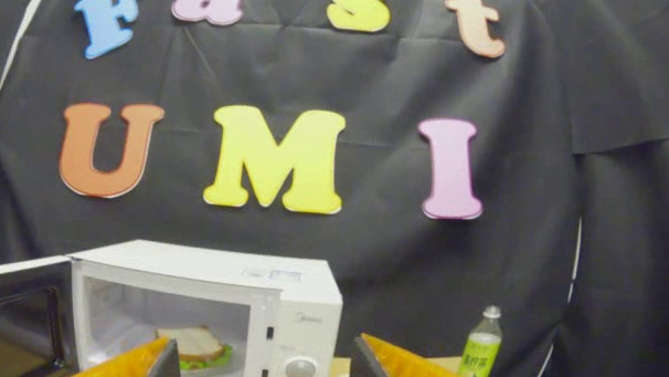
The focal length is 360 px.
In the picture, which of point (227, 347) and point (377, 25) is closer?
point (227, 347)

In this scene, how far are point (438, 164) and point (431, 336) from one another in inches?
19.90

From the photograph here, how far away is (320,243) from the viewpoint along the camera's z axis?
33.73 inches

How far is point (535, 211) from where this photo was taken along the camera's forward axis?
34.93 inches

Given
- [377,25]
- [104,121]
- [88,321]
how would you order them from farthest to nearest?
[377,25], [104,121], [88,321]

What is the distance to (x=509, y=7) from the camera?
991 millimetres

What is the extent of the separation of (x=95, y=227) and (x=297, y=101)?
660 mm

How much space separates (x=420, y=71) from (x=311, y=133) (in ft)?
1.233

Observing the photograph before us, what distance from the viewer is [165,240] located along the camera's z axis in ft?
2.644

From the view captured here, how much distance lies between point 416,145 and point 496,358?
716 mm

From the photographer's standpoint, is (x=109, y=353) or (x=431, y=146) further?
(x=431, y=146)

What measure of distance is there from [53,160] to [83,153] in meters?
0.098

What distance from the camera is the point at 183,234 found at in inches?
32.23

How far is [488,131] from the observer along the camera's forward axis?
2.987 ft

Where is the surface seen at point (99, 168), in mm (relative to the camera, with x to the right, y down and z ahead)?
(-611, -67, 783)

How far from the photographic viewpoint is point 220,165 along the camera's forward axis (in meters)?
0.858

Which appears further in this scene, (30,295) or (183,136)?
(183,136)

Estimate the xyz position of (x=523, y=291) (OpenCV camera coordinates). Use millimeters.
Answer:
(552, 308, 857)

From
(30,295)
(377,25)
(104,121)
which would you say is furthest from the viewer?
(377,25)

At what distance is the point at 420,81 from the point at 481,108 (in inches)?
7.73

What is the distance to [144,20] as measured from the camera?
851 millimetres

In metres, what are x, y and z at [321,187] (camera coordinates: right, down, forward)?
(-0.031, -0.003, 0.881)

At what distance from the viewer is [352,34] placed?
94.8 cm
